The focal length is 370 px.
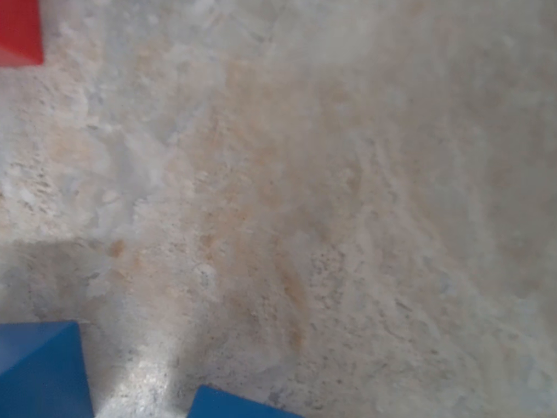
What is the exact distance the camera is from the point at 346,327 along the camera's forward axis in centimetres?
10.1

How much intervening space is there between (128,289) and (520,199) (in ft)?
0.336

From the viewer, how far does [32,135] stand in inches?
3.80

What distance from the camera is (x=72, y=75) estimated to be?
0.095m

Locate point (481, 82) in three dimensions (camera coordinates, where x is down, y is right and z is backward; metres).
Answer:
(-0.026, 0.045, -0.094)

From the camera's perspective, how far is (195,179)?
9.7 cm

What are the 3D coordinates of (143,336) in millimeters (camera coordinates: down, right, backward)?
(35, -40, -102)

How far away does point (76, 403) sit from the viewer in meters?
0.097

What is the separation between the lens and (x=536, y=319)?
0.327ft

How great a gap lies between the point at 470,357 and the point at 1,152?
0.138 meters

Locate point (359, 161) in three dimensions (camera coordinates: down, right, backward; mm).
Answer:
(-10, 19, -96)

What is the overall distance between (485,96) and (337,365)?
0.071 meters

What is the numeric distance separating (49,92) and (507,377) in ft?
0.459

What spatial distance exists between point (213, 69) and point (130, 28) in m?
0.024

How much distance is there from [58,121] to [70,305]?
50mm

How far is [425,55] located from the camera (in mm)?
94

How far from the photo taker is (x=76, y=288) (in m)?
0.101

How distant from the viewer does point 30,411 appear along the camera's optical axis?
8.0cm
